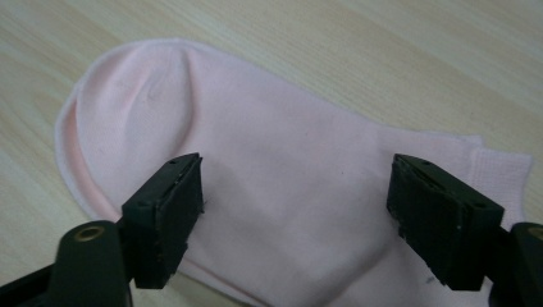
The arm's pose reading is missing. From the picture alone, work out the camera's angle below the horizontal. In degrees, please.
74°
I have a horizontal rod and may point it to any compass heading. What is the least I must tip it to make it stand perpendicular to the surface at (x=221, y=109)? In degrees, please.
90°
